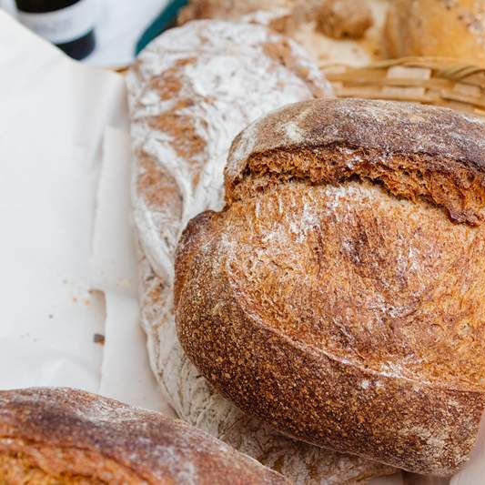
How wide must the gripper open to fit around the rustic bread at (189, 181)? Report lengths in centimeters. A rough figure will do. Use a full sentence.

From the image, the width of the rustic bread at (189, 181) is estimated at 15 cm.

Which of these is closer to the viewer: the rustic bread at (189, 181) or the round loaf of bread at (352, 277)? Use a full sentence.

The nearer to the camera, of the rustic bread at (189, 181) and the round loaf of bread at (352, 277), is the round loaf of bread.

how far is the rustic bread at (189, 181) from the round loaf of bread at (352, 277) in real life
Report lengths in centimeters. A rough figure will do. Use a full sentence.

The vector from the round loaf of bread at (352, 277) to the rustic bread at (189, 181) has a length of 18 cm.

